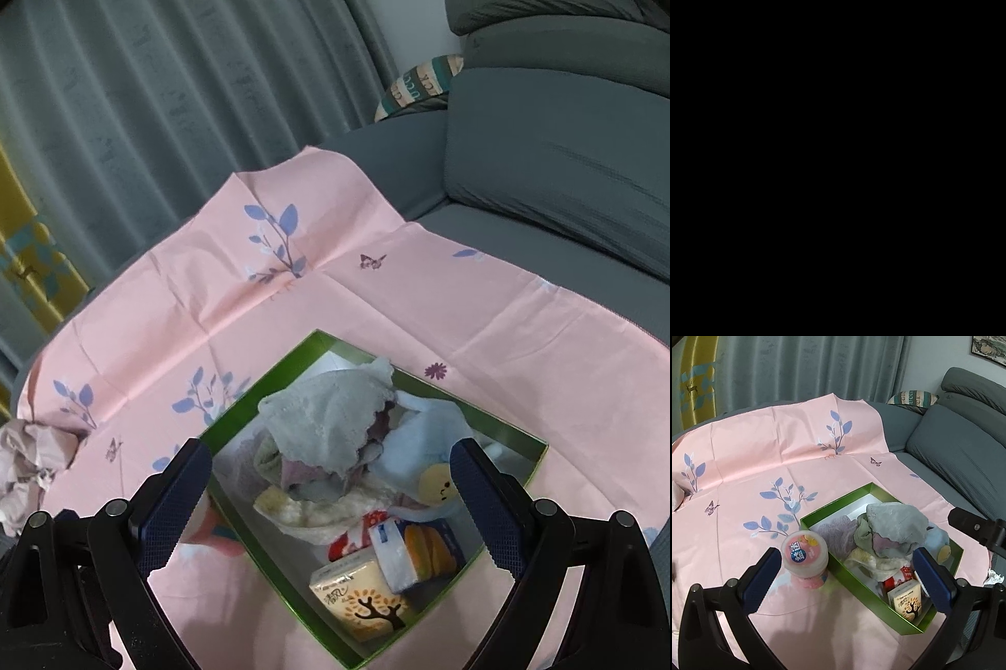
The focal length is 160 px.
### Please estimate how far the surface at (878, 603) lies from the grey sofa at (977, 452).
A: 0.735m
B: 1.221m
A

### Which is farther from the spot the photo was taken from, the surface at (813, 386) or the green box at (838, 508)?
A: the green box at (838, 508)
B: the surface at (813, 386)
B

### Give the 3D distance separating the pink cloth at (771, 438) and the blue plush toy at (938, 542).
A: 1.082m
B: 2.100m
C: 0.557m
C

